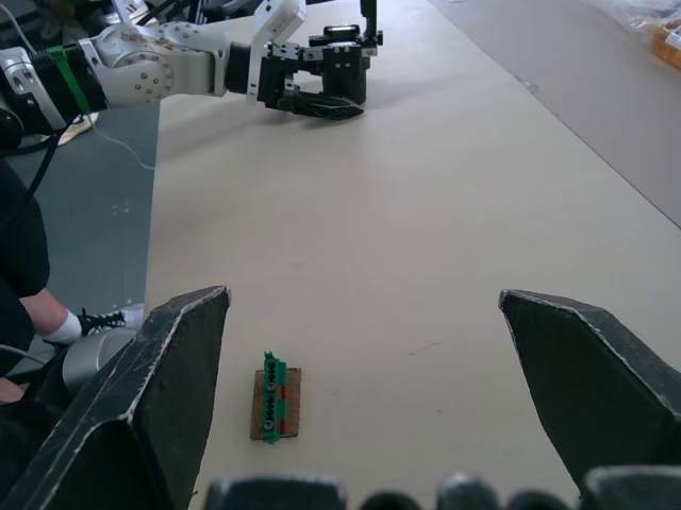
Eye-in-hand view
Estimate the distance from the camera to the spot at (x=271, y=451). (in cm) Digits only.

21.5

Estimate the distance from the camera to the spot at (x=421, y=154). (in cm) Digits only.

37.6

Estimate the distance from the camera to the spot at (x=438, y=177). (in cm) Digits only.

35.1

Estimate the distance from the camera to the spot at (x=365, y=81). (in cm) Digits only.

43.4

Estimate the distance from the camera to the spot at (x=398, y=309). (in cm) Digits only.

26.9

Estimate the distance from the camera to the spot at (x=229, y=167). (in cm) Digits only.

38.5

